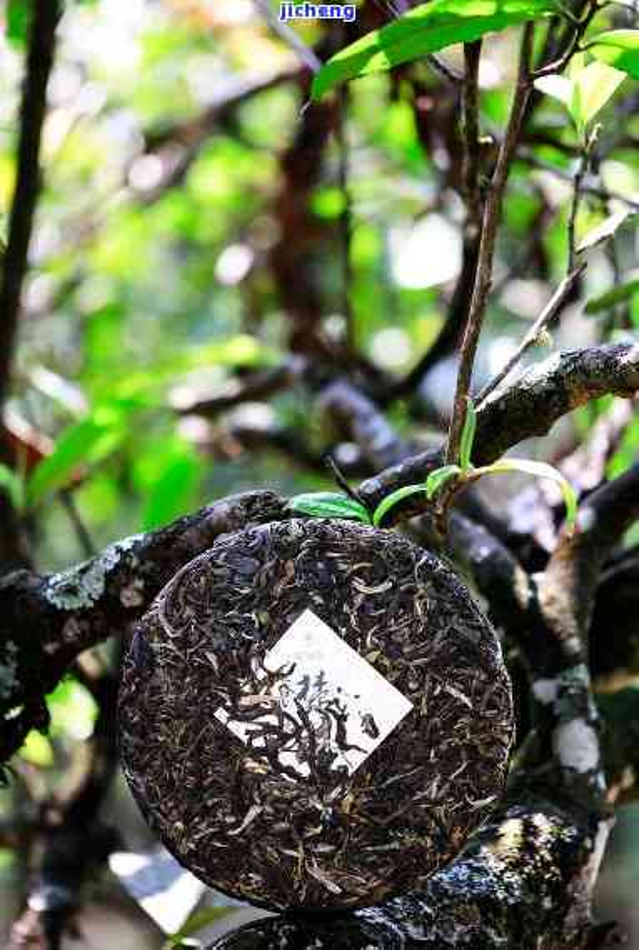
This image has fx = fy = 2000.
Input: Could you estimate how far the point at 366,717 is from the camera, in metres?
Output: 0.975
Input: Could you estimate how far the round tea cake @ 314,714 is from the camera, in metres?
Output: 0.974
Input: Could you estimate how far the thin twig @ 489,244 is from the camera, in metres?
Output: 0.980
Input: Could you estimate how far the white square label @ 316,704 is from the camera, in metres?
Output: 0.976
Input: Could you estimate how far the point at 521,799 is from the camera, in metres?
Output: 1.170
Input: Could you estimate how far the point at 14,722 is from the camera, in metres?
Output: 1.192
